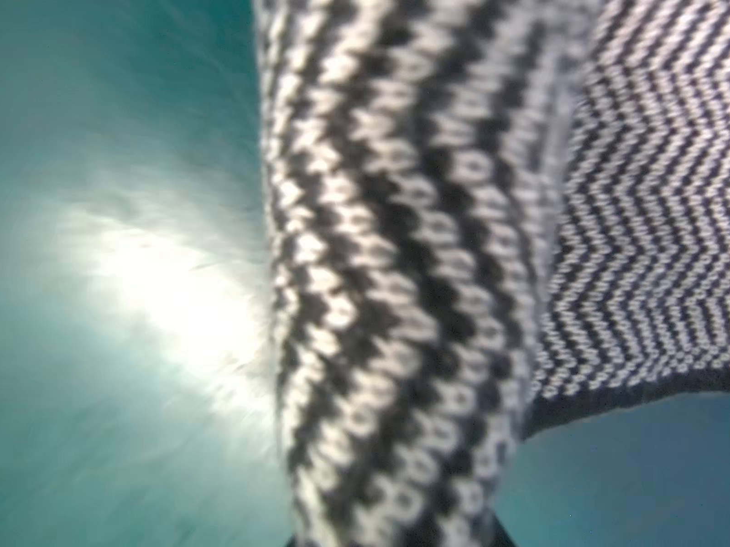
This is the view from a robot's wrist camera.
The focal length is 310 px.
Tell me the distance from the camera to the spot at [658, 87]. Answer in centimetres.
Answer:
~10.1 centimetres
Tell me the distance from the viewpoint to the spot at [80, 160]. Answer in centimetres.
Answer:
~10.7 centimetres
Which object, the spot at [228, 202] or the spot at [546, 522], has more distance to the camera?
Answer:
the spot at [546, 522]
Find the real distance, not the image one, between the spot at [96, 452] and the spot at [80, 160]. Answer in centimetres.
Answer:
~9.6 centimetres
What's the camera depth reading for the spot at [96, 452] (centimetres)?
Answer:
~12.2 centimetres
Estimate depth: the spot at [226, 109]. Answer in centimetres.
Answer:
~11.0 centimetres
